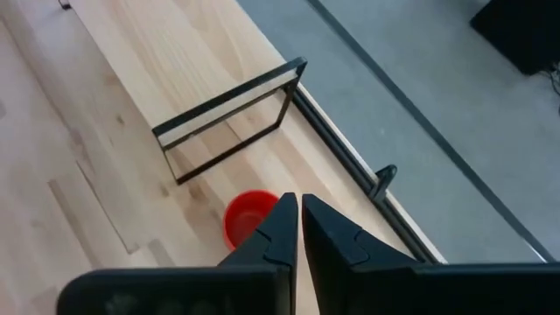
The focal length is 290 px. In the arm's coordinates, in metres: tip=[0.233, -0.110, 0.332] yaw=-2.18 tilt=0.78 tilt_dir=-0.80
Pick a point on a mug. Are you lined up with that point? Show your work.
Mug: pixel (245, 218)
Where the gripper would land if it went straight down: (242, 258)
Error right in the picture ≈ -0.002 m
Error up in the picture ≈ 0.053 m
Picture right, in the arm's axes = (cos(yaw), sin(yaw)) = (cos(-2.18), sin(-2.18)) = (-0.572, -0.820)
Picture up, in the arm's axes = (-sin(yaw), cos(yaw)) = (0.820, -0.572)
Move = error right · picture right + error up · picture up = -0.002 · (-0.572, -0.820) + 0.053 · (0.820, -0.572) = (0.045, -0.029) m
New position = tip + move = (0.233, -0.110) + (0.045, -0.029) = (0.278, -0.139) m
Distance to move = √(0.045² + (-0.029)²) = 0.054 m
Lined up (within 0.02 m)? 0.054 ≥ 0.02, so no
